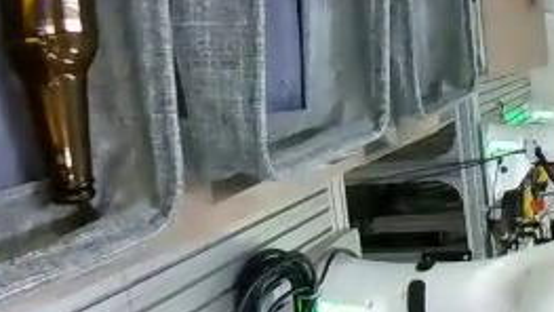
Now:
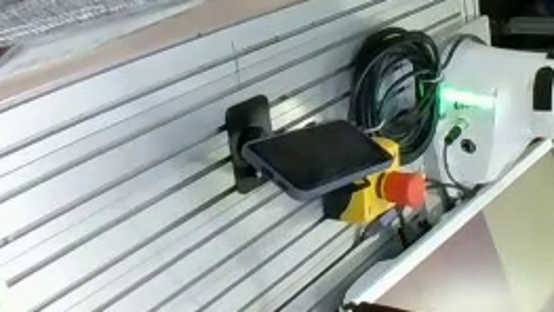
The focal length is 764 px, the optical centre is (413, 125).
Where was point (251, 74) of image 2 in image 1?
[142, 303]
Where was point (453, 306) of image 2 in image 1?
out of view
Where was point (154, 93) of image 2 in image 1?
out of view
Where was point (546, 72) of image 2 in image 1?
[418, 285]
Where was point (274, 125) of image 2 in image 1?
out of view
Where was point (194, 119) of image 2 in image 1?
out of view
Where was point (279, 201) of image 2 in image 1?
out of view
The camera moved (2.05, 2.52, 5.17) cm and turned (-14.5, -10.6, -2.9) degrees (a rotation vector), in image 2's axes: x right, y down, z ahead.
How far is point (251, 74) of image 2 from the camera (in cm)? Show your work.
In image 1: (142, 303)
Lens distortion: too large to triangulate
Depth by eye: about 71.1 cm
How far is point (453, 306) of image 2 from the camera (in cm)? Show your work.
In image 1: out of view, so can't triangulate
Depth by eye: about 95.3 cm
